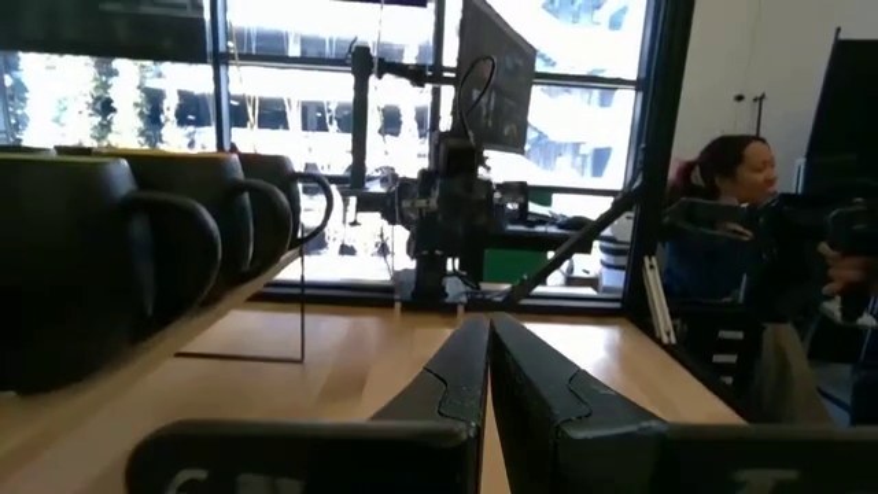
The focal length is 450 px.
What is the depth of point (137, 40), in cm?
327.4
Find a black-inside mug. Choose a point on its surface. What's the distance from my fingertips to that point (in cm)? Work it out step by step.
Where the fingertips would meet: at (484, 329), depth ≈ 11.0 cm
Black-inside mug: at (80, 294), depth ≈ 19.4 cm
Forward = object depth − fingertip depth = 19.4 − 11.0 = 8.4 cm
Right of the fingertips ≈ -17.0 cm
Down from the fingertips ≈ 0.0 cm
Distance = √(forward² + right² + down²) = √(8.4² + (-17.0)² + 0.0²) = 19.0 cm
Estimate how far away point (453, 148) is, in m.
0.619
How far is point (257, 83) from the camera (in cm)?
340.8
